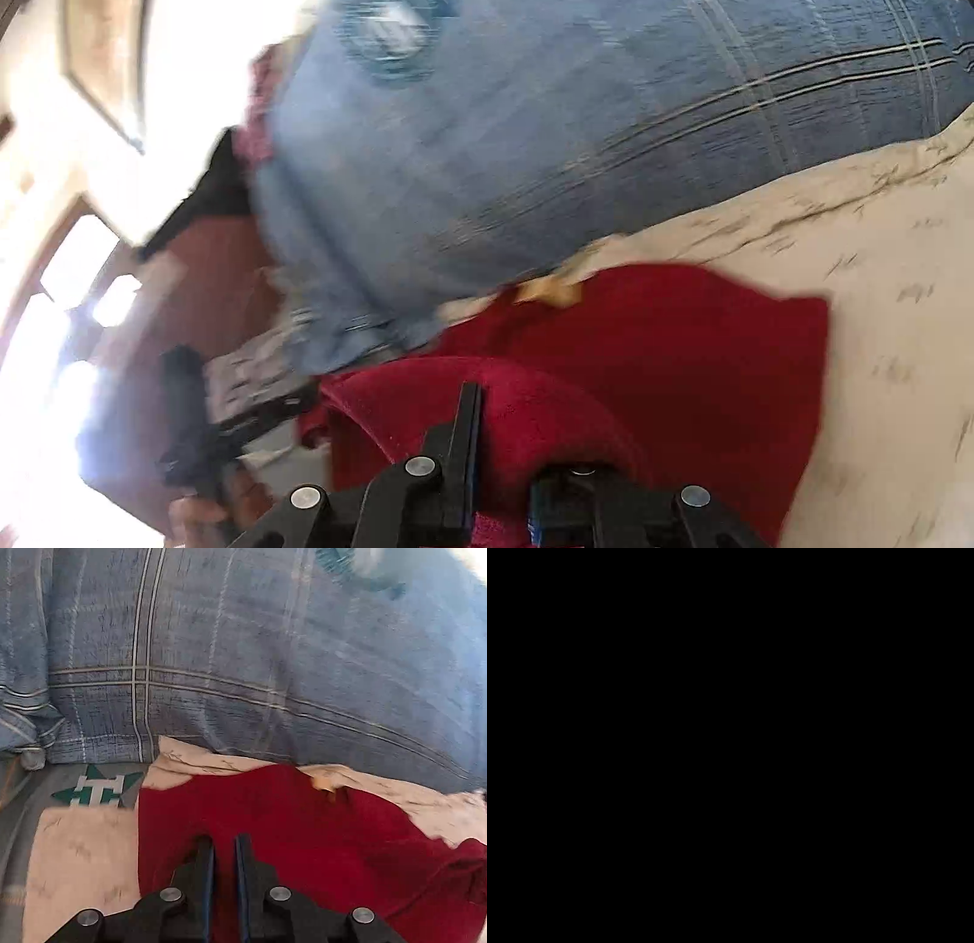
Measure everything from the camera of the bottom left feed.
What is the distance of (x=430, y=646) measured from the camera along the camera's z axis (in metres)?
0.320

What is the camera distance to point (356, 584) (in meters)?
0.269

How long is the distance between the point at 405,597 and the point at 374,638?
9.1 centimetres

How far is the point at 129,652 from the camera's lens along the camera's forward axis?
0.244 m

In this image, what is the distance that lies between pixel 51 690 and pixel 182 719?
5.97 inches

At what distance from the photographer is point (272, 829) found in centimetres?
21.3

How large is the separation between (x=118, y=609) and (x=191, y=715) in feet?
0.454

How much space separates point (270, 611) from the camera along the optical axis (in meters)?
0.263

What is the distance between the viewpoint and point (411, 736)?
0.371m

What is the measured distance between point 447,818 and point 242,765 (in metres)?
0.393

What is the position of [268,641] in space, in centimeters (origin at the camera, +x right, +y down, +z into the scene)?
(2.8, -11.0, 27.4)

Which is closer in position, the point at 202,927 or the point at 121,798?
the point at 202,927

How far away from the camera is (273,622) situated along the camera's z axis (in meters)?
0.267

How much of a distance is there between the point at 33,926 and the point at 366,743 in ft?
1.417

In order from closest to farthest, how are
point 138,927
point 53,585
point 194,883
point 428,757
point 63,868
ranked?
1. point 138,927
2. point 194,883
3. point 63,868
4. point 53,585
5. point 428,757

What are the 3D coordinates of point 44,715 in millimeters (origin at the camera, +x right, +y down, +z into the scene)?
(-216, -39, 239)

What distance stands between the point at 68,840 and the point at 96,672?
0.166 metres

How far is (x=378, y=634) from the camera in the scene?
30.1cm

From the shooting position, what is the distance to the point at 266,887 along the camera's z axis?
80mm

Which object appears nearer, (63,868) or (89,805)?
(63,868)

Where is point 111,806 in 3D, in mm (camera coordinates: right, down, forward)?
(-125, 56, 233)

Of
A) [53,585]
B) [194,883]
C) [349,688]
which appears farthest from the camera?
[349,688]

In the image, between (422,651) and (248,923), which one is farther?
(422,651)
